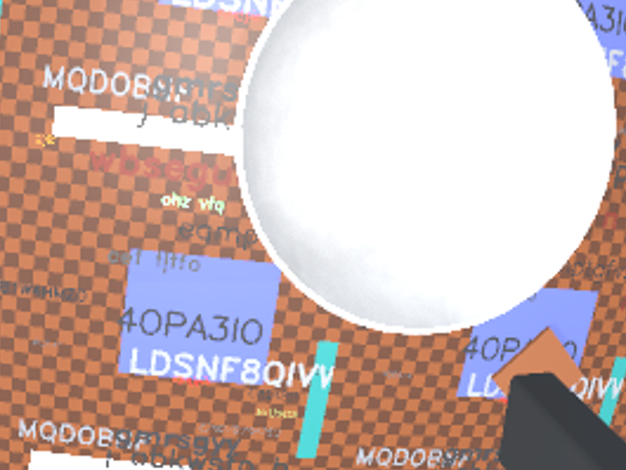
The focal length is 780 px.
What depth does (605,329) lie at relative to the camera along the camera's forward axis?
475 millimetres

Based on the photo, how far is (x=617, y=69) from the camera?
1.419 feet

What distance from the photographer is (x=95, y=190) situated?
1.286 feet

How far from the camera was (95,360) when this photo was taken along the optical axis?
415 millimetres

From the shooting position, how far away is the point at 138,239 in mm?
403

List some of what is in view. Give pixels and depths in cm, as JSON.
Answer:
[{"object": "tile", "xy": [539, 360], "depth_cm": 46.6}, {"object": "bowl", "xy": [424, 131], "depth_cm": 41.4}]

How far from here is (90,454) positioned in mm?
430

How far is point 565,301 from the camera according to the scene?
46.3 cm

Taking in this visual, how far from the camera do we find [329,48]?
0.387 metres
